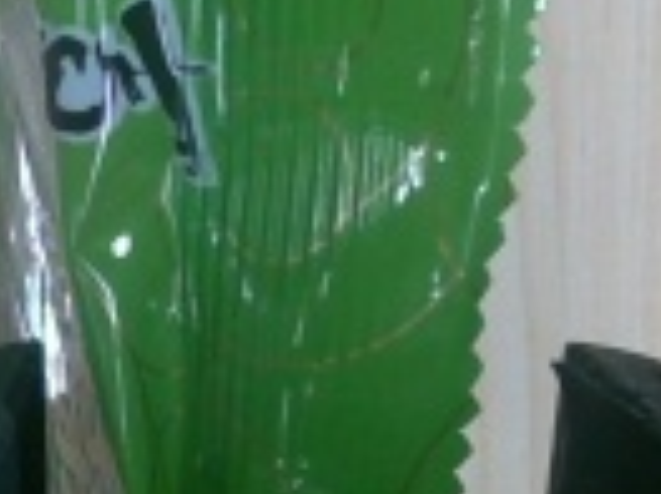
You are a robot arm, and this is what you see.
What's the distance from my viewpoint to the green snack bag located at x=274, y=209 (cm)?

~7.1 cm

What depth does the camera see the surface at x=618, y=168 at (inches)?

~9.6 in

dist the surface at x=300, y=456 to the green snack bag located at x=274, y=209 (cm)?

~1.6 cm

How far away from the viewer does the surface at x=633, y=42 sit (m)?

~0.241 m

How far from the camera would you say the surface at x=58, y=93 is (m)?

~0.071 m

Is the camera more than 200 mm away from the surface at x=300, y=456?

No

